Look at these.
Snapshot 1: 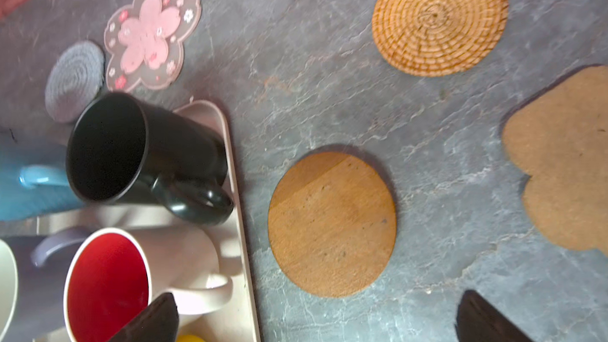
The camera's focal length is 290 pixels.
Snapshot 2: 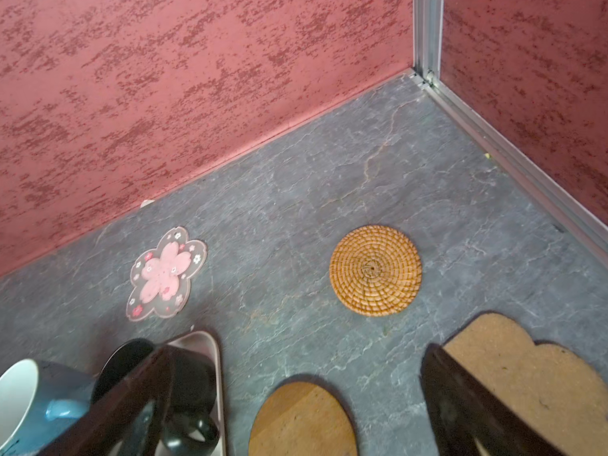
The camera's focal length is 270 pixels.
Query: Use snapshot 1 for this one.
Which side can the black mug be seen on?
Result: Left
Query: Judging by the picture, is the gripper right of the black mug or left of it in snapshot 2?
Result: Right
